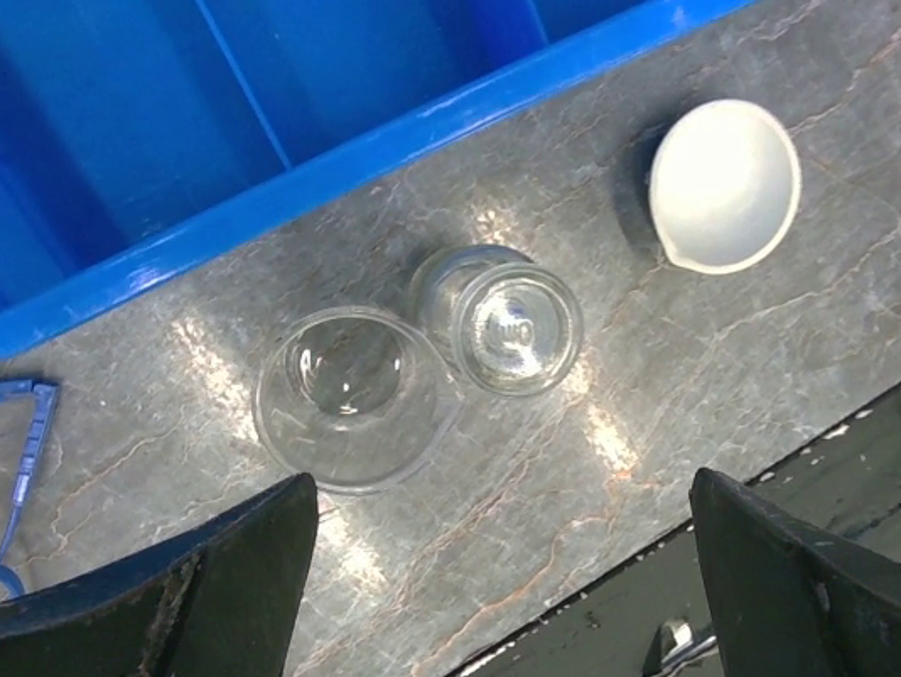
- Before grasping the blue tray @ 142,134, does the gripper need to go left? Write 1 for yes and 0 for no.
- 1
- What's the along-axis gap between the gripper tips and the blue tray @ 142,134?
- approx. 0.131 meters
